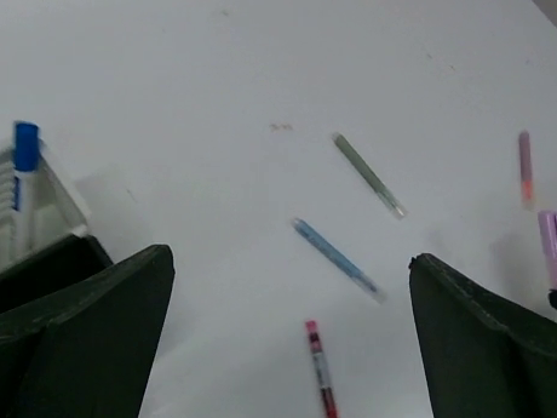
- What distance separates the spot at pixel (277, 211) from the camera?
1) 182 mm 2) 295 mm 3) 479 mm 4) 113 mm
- 3)
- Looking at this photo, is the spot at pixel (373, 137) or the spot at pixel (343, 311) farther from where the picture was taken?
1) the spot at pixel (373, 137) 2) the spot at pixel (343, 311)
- 1)
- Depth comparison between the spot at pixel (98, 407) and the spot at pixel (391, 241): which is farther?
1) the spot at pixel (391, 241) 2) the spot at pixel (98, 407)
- 1)
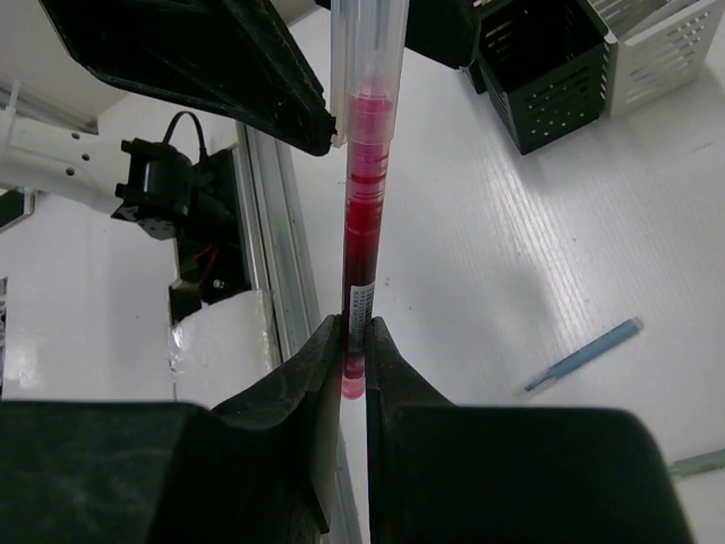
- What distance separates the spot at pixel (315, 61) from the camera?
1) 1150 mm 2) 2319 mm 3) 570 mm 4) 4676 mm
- 3)
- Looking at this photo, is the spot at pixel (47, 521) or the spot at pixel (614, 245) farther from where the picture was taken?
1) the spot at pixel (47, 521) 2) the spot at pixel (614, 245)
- 2)
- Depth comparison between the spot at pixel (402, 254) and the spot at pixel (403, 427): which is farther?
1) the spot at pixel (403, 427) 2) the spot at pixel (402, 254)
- 2)
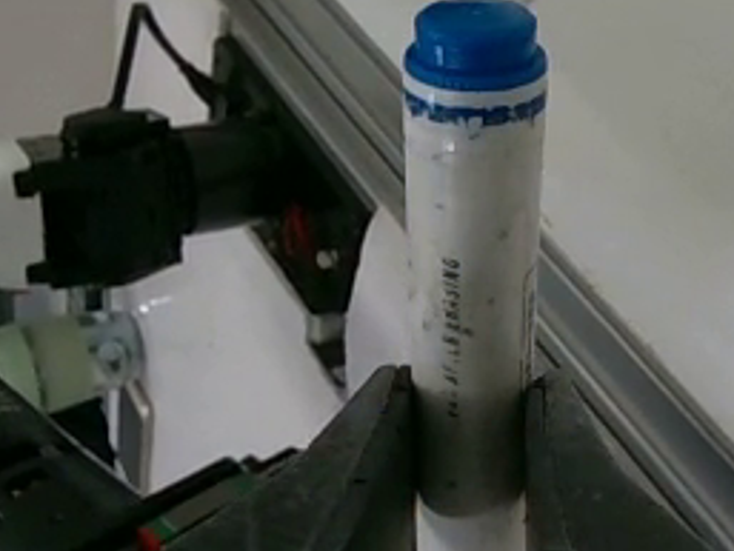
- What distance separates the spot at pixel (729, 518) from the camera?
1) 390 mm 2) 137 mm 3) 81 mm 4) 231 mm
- 1)
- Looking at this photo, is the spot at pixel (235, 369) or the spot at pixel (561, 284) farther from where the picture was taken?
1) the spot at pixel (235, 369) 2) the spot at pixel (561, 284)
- 1)
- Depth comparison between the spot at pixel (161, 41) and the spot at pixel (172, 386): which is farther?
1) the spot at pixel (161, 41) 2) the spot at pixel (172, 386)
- 2)
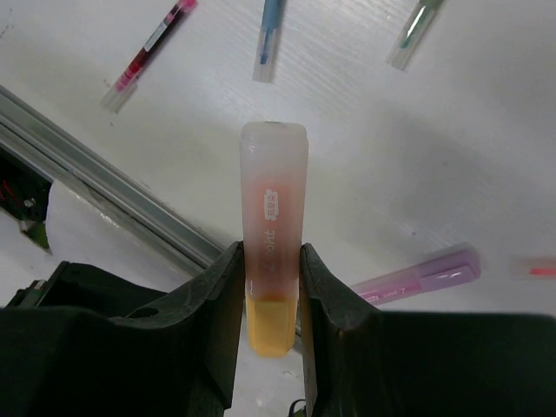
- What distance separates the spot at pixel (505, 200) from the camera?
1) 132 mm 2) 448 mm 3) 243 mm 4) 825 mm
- 3)
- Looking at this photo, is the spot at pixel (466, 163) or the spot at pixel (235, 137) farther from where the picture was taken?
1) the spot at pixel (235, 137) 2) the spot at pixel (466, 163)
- 1)
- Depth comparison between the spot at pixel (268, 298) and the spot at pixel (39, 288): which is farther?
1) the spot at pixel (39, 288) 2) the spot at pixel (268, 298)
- 1)
